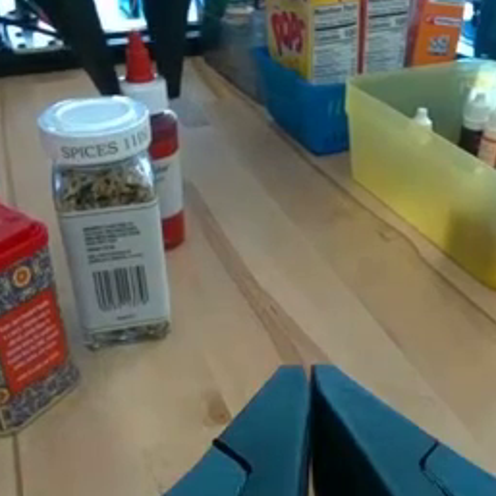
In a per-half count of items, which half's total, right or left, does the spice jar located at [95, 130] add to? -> left
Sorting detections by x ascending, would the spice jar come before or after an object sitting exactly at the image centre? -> before
